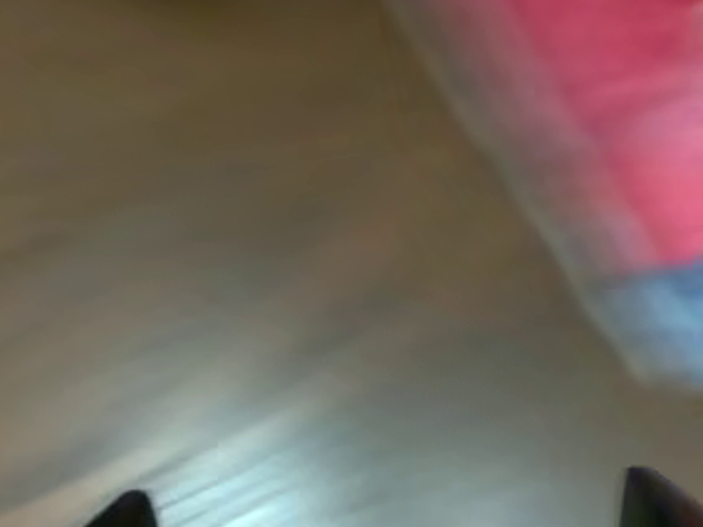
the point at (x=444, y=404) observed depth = 202 mm.
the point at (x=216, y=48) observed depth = 177 mm.
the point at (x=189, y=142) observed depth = 181 mm.
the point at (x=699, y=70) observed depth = 161 mm.
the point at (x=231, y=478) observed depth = 201 mm.
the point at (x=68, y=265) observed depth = 185 mm.
